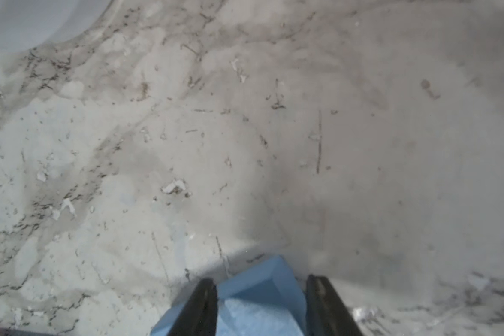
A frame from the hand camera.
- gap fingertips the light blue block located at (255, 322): 0.009m
